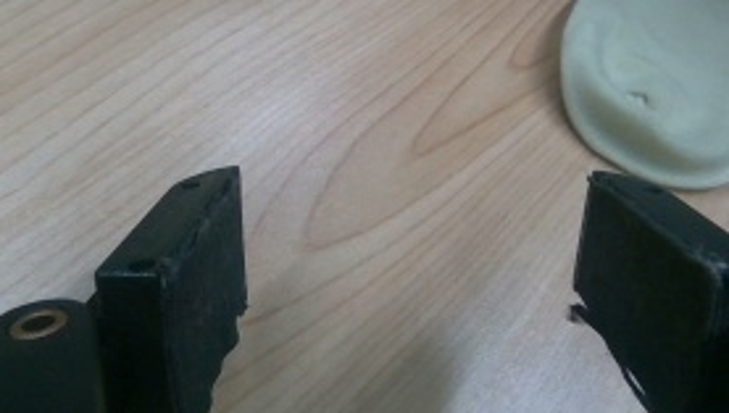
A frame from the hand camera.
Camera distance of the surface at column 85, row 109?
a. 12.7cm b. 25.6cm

a. 12.7cm

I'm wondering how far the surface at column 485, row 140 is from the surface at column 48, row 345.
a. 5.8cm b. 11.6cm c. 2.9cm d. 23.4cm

b. 11.6cm

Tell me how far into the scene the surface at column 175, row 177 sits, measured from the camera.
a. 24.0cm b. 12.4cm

b. 12.4cm

